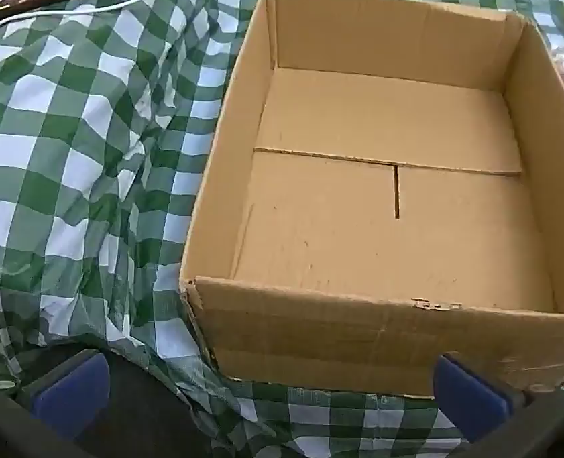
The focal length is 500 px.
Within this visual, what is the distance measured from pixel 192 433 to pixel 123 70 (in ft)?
0.985

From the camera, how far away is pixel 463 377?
0.375ft

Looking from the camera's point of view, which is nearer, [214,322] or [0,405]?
[0,405]

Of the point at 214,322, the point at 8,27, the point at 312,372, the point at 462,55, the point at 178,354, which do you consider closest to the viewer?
the point at 214,322

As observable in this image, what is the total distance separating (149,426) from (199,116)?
31.4 cm

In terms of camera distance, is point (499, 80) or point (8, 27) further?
point (499, 80)

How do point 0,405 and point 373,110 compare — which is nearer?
point 0,405

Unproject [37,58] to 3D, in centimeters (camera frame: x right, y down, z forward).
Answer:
(-20.2, -14.2, 36.1)

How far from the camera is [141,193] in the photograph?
395mm

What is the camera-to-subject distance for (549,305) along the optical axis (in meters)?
0.319

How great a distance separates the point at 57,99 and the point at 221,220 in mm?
168

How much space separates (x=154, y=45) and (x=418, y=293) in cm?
33.3

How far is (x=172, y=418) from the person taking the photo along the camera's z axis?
316 millimetres

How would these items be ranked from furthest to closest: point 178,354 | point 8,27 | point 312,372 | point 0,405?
point 8,27
point 178,354
point 312,372
point 0,405

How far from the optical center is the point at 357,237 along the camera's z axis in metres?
0.363

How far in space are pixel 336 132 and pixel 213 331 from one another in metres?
0.233

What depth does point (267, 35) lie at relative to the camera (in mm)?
436

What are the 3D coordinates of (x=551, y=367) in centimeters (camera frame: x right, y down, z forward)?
(15.4, 7.9, 24.7)

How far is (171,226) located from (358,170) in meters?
0.160

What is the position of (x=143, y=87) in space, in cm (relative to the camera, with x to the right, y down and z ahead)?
(-12.5, -12.9, 42.8)

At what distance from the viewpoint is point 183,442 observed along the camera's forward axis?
12.51 inches

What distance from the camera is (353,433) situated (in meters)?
0.346

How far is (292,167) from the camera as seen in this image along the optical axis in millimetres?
403
